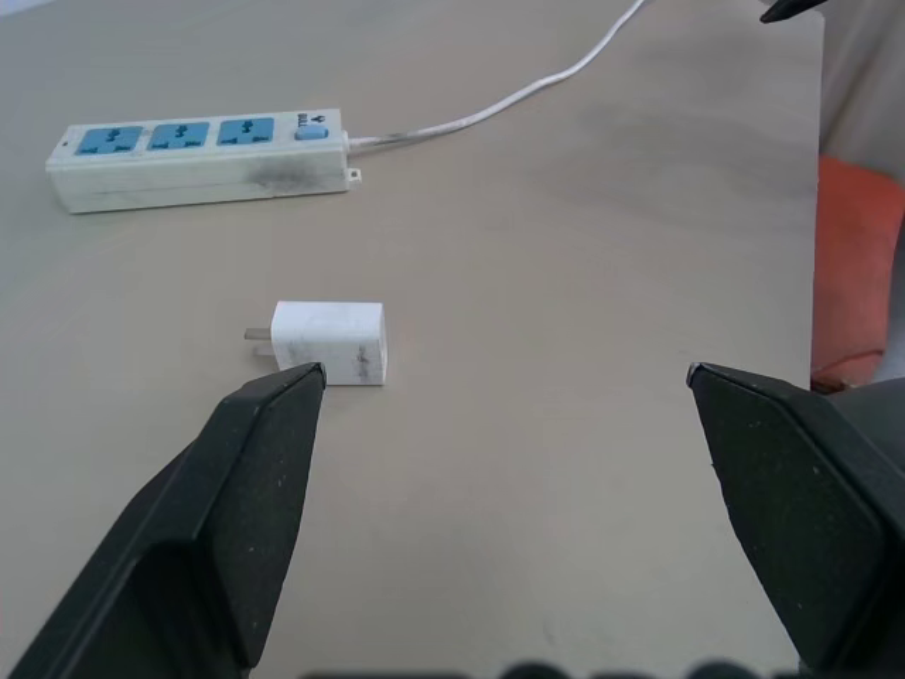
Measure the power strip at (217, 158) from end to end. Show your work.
True size ≈ 17.1 cm
Edge pixels: (47, 171), (346, 149)
Apparent size = √((346 − 47)² + (171 − 149)²) = 300 px
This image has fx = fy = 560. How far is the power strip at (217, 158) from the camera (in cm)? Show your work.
Depth = focal length × true size / apparent size = 560 × 17.1 / 300 = 31.9 cm
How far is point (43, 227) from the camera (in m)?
0.326
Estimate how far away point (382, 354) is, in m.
0.243
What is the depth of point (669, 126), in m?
0.422
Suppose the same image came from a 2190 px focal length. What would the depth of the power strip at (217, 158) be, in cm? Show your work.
Depth = focal length × true size / apparent size = 2190 × 17.1 / 300 = 124.8 cm
